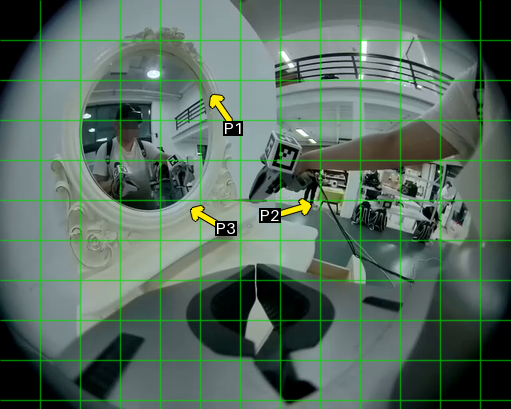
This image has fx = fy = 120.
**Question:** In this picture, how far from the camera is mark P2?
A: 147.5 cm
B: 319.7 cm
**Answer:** B

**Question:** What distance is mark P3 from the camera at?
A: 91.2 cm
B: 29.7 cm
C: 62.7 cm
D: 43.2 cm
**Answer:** D

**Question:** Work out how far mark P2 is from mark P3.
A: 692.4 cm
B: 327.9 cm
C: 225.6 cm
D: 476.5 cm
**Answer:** B

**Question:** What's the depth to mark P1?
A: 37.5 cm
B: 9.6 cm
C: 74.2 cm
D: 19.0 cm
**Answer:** A

